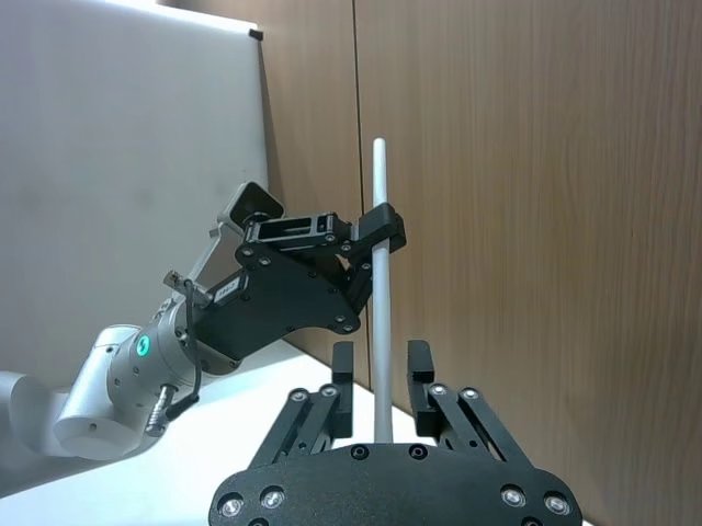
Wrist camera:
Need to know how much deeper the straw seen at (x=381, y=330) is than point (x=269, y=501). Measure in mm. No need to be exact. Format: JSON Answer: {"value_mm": 79}
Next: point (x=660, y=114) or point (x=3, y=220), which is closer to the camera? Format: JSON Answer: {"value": "point (x=660, y=114)"}
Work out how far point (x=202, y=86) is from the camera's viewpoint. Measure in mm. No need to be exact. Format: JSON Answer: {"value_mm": 856}
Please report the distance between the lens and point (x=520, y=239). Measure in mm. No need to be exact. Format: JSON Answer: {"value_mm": 439}
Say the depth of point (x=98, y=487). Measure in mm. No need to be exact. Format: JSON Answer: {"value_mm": 516}
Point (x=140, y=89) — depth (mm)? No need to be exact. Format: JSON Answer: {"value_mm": 790}
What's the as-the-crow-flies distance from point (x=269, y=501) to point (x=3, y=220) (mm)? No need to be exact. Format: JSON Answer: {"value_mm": 817}
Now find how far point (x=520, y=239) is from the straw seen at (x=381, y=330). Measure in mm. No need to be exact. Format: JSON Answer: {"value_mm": 306}
